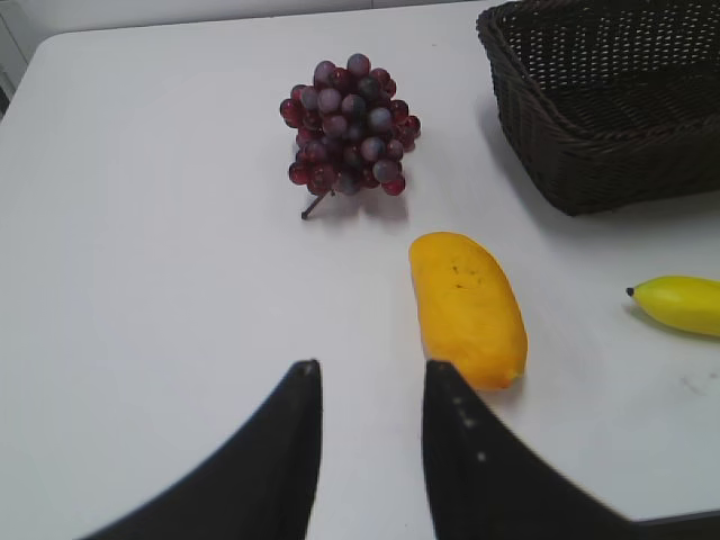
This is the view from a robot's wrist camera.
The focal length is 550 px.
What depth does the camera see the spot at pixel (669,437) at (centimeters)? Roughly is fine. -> Depth: 33 centimeters.
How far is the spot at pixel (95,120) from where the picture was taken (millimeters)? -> The depth is 531 millimeters.
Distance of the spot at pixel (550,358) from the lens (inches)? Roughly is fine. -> I'd estimate 14 inches.
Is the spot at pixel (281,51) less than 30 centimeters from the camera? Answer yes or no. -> no
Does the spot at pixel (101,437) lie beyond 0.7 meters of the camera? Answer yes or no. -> no
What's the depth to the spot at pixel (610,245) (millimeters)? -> The depth is 425 millimeters.
